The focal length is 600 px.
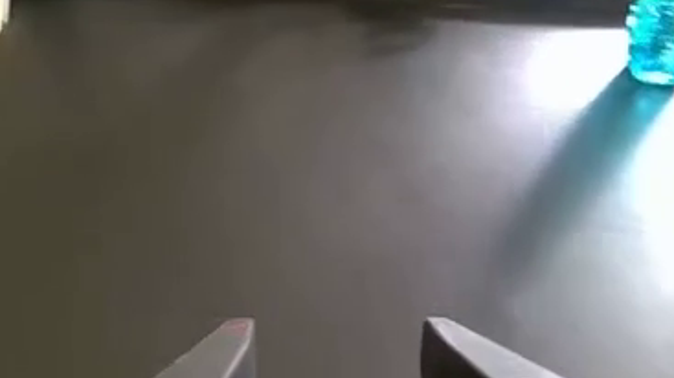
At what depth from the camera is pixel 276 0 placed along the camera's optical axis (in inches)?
25.60

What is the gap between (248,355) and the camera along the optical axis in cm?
9.2

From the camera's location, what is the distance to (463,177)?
1.426 feet

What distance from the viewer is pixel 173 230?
35.9 cm

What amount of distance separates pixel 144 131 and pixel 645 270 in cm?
35.2

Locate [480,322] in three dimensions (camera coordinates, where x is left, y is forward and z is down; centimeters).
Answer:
(-7.8, 33.0, 7.4)

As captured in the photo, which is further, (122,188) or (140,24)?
(140,24)

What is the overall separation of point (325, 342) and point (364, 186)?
138mm

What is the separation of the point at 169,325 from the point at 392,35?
405mm

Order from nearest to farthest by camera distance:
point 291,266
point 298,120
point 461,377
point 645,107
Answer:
1. point 461,377
2. point 291,266
3. point 298,120
4. point 645,107

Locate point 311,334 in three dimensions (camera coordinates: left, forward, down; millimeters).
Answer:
(14, 309, 77)

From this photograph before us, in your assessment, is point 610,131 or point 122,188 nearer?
point 122,188

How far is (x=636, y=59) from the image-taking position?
1.908 ft

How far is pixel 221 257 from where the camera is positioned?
345 millimetres

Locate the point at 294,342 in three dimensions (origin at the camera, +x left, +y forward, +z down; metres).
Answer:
(0.022, 0.304, 0.080)

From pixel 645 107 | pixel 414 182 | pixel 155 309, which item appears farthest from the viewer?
pixel 645 107

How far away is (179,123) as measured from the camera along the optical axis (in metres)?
0.450

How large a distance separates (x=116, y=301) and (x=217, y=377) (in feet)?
0.848

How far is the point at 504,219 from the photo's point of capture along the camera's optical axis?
15.83 inches

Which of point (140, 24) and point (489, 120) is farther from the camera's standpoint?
point (140, 24)

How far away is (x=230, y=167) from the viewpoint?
0.414 m

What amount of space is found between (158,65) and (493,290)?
34.2 centimetres

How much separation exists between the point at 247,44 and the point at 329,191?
0.225 metres
